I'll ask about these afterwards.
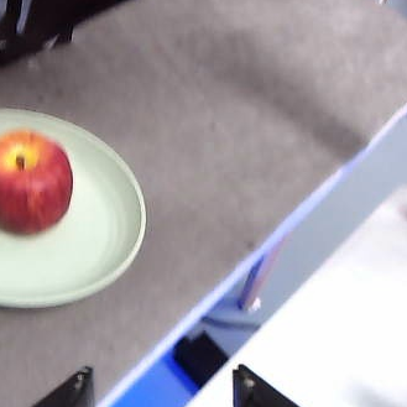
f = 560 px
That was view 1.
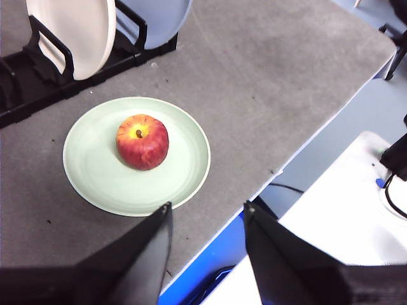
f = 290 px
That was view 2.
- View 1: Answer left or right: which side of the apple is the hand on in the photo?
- right
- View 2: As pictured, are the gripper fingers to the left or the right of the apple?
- right
